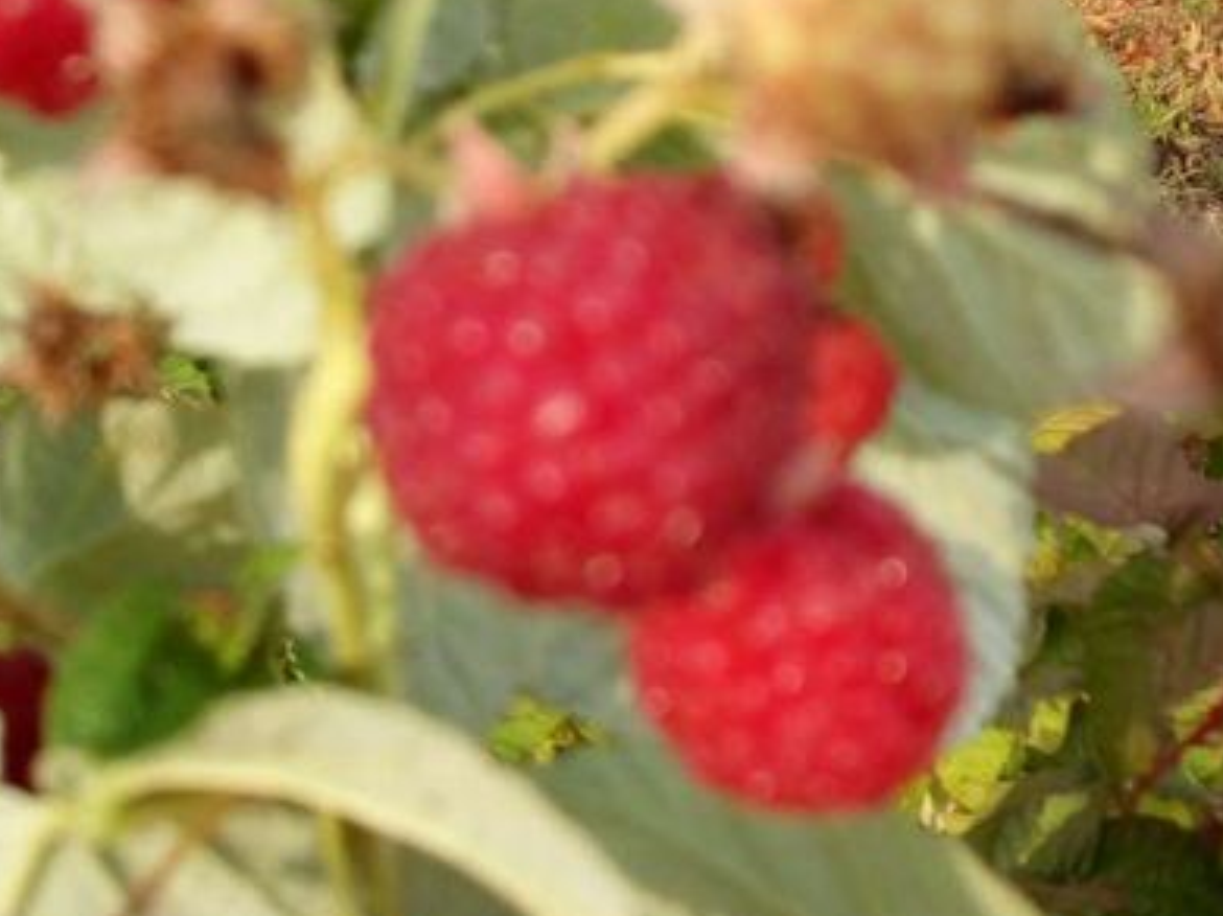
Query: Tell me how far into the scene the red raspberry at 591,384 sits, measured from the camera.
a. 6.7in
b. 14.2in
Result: a. 6.7in
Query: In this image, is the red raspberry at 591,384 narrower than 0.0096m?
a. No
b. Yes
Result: a. No
